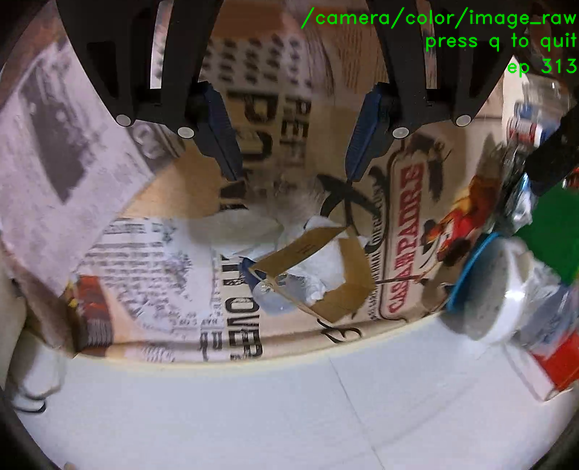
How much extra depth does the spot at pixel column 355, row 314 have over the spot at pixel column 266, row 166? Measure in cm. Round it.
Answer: 13 cm
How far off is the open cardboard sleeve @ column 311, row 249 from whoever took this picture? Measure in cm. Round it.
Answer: 15 cm
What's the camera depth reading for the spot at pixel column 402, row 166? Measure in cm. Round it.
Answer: 21 cm
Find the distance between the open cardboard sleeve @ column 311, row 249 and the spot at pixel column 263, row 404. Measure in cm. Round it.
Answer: 20 cm
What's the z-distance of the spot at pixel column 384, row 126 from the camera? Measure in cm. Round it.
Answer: 7 cm
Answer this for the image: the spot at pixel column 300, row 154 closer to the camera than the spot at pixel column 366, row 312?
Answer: yes
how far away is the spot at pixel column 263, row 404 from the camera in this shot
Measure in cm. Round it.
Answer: 20 cm
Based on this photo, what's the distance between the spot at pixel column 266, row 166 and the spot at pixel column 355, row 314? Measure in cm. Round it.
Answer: 25 cm
